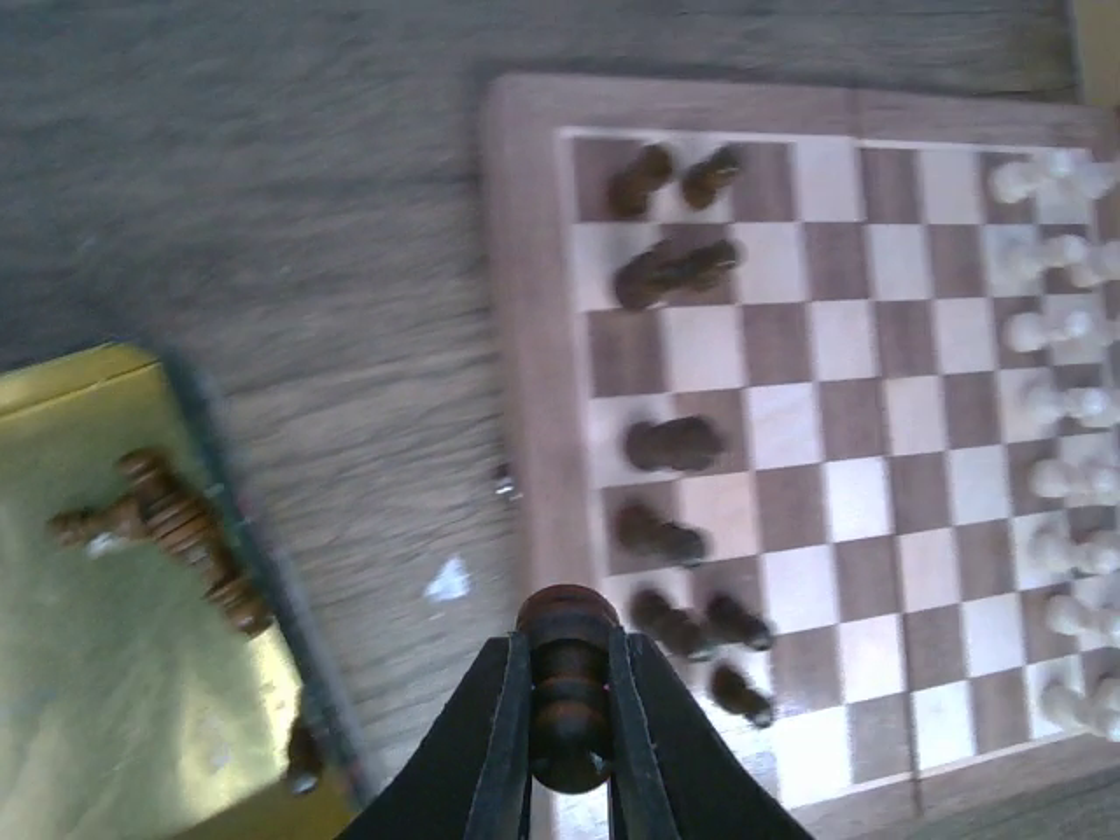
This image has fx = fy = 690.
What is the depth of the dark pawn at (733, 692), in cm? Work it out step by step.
True span ≈ 2.7 cm
Edge pixels: (712, 674), (769, 724)
Span in the image = √((769 − 712)² + (724 − 674)²) = 76 px
Depth = focal length × true span ÷ span in the image = 690 × 2.7 ÷ 76 = 24.5 cm
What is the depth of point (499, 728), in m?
0.066
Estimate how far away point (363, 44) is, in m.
0.247
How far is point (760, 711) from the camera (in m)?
0.221
